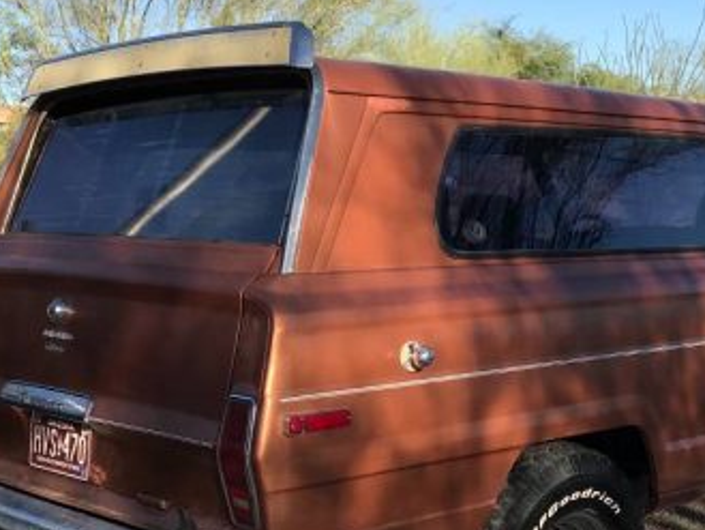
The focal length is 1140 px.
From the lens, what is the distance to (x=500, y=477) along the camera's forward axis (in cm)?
338

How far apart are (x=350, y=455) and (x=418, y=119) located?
41.3 inches

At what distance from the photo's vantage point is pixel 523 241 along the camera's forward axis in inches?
145

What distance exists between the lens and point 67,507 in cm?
349

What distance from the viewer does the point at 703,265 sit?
4.16m

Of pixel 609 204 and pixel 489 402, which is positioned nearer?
pixel 489 402

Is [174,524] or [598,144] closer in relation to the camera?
[174,524]

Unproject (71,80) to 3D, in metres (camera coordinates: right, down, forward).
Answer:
(-0.92, -0.60, 4.02)

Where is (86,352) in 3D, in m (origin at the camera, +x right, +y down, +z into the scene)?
(-0.77, 0.26, 3.44)

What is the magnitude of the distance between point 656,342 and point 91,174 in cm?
200

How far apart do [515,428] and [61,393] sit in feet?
4.47

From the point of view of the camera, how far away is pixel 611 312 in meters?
3.69

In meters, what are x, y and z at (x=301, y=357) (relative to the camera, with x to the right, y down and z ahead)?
(-0.13, 0.23, 2.93)

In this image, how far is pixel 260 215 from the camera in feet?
10.9

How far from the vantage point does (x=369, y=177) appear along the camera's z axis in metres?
3.30

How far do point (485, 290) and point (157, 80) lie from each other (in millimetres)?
1273

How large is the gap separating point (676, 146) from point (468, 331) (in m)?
1.48

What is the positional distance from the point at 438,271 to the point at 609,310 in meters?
0.68

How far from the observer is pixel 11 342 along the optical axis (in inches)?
147

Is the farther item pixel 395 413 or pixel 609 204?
pixel 609 204

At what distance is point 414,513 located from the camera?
318 cm
